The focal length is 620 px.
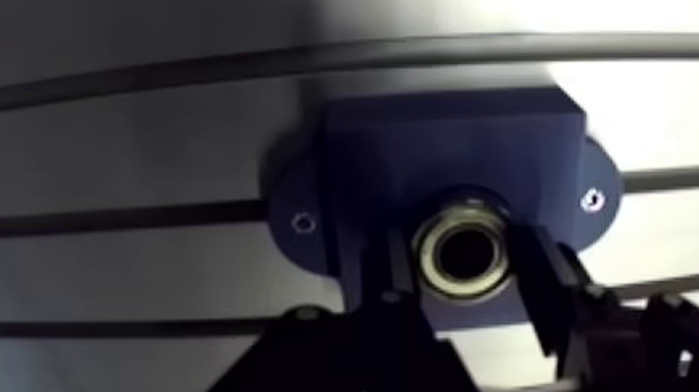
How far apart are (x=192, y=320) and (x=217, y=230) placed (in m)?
0.048

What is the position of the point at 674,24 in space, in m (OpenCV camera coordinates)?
(0.106, -0.056, 0.177)

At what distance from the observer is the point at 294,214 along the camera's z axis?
196 mm

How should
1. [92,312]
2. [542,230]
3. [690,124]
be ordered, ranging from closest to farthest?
[542,230] < [690,124] < [92,312]

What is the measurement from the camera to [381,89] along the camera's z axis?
0.187m

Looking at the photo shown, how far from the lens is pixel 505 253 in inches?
7.00

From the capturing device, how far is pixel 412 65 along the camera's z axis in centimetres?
18.6

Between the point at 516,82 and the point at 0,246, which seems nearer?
the point at 516,82

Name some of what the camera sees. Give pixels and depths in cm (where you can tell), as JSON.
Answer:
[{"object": "silvery ring bearing", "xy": [465, 249]}, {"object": "dark-blue housing", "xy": [444, 153], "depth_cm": 17.3}]

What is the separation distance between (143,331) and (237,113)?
0.342 feet

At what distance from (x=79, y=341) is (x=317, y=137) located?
0.451 feet

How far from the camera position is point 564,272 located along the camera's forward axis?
147 millimetres

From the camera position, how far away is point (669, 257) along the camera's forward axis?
0.721ft

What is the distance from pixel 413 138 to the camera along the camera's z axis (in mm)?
172

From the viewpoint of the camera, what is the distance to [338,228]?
0.601 ft

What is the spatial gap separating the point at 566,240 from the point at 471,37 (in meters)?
0.070

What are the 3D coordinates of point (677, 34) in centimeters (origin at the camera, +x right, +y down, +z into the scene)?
(11.2, -5.5, 18.4)

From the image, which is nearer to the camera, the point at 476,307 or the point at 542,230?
the point at 542,230
